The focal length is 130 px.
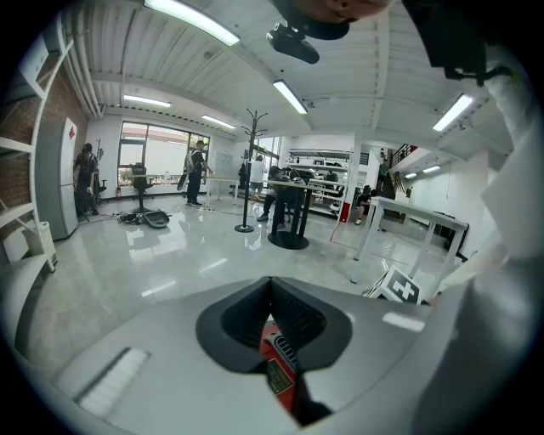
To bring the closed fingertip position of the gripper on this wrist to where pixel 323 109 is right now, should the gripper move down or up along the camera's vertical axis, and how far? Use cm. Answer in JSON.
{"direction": "up", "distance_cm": 266.1}

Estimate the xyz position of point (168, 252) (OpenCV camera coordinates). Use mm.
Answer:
(-941, 336, 994)

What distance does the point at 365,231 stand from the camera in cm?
121.1

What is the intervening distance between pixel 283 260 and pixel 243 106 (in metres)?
3.782

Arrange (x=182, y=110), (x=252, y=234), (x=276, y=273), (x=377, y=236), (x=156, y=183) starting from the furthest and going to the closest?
1. (x=156, y=183)
2. (x=182, y=110)
3. (x=377, y=236)
4. (x=252, y=234)
5. (x=276, y=273)

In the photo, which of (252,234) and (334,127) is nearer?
(252,234)

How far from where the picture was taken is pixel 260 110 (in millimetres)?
2892

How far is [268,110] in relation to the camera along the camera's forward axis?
9.370 ft

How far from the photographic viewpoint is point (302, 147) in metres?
5.502

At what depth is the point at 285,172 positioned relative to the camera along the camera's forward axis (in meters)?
2.035

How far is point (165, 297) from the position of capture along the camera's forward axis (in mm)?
572

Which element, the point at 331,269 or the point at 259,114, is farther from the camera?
the point at 259,114

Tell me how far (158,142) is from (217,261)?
16.019 ft

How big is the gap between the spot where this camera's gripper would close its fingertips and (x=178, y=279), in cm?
99.2

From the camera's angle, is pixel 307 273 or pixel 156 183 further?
pixel 156 183

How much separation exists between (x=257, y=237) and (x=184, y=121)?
4920 millimetres

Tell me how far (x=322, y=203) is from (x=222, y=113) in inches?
158.12

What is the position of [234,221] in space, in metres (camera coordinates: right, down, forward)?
(-0.598, 0.076, 2.104)

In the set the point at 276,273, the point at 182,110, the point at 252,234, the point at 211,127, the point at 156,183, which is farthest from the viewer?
the point at 211,127

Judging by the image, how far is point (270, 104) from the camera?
2.574 m

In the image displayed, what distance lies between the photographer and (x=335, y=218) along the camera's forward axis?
334.6cm

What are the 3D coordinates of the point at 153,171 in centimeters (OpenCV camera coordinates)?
(-387.9, -152.4, 328.1)

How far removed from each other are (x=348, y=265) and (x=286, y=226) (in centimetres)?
120.2

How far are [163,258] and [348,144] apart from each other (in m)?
6.707

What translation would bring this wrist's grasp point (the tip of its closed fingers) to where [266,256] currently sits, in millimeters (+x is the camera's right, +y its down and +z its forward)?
(-42, 331, 1109)

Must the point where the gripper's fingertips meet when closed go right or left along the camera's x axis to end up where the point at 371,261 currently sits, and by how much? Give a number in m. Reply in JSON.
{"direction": "right", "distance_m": 1.189}

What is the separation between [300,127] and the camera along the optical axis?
357.7 centimetres
